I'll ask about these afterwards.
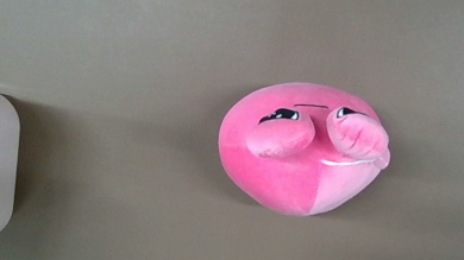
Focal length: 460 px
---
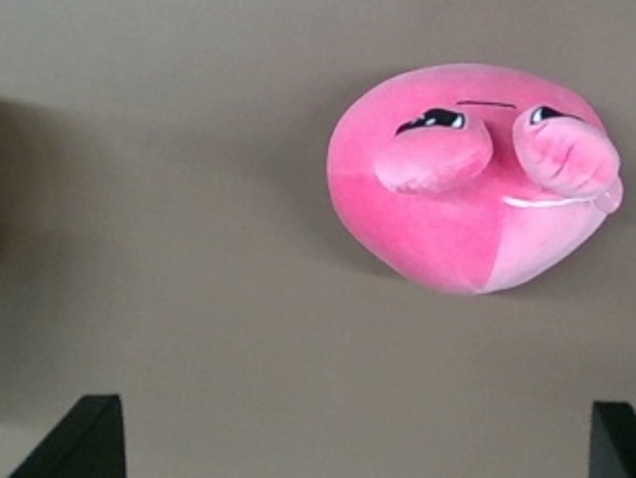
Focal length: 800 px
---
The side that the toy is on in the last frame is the right.
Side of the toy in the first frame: right.
